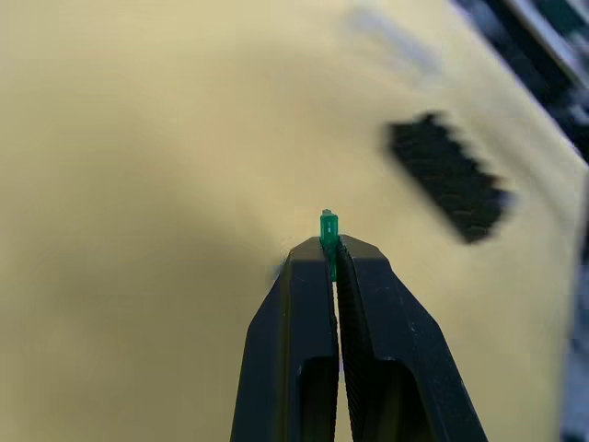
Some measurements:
> How far into the scene is the point at [299, 285], counting from the camera in millimeters? Just the number.
69
> Tell me how far into the scene the point at [364, 313] sits, measured from the camera. Give it in millimeters. Just the number.
64
> How far apart, point to point, are the green-teal fuse at [329, 226] and the point at [333, 232] in millimeters? Just the number.
2
> Does the green-teal fuse at [329, 226] or the point at [424, 320] sit farther from the camera?
green-teal fuse at [329, 226]
> In three-dimensional space, how far apart are the point at [424, 320] and the point at [461, 163] in millimeters? Just the number.
216
